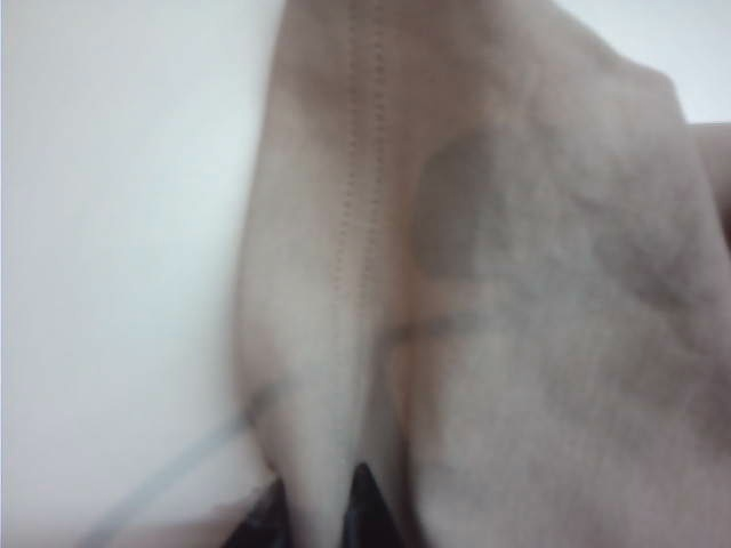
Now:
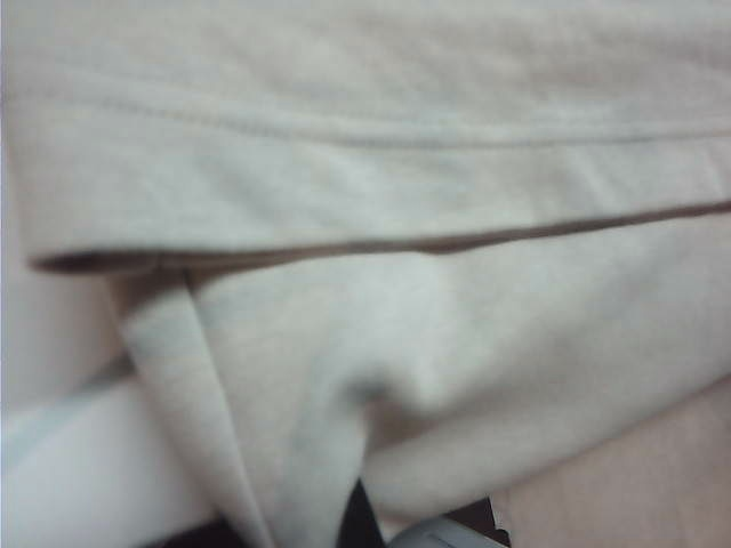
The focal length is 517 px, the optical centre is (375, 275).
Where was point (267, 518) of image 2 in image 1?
moved
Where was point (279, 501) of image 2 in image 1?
moved
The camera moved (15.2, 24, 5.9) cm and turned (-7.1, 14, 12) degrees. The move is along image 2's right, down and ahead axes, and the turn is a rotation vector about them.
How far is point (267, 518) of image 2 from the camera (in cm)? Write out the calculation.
Match in image 1: it moved, so can't triangulate
Depth by eye ≈ 8.3 cm
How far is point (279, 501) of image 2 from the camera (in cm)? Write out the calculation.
Match in image 1: it moved, so can't triangulate
Depth by eye ≈ 8.5 cm
